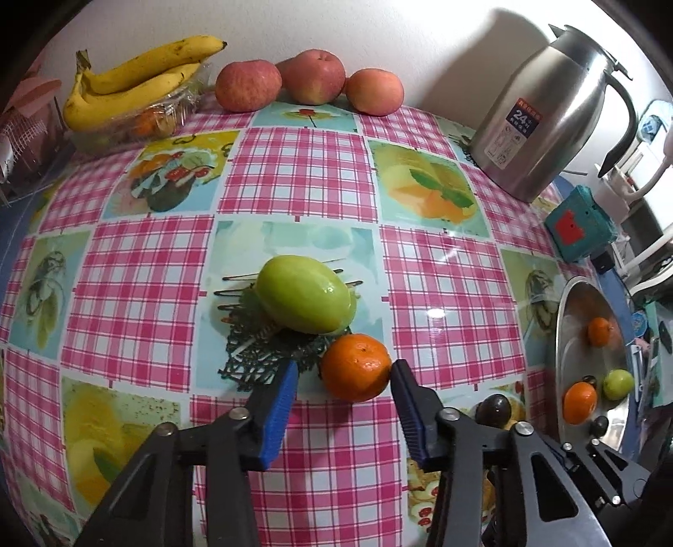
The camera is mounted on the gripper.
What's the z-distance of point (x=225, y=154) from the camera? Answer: 19.3 centimetres
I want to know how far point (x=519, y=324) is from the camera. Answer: 18.7 centimetres
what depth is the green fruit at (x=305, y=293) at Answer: 12.5 centimetres
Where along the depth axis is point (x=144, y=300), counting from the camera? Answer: 13.5 centimetres
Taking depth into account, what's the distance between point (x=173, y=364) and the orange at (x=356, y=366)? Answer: 10.7 centimetres
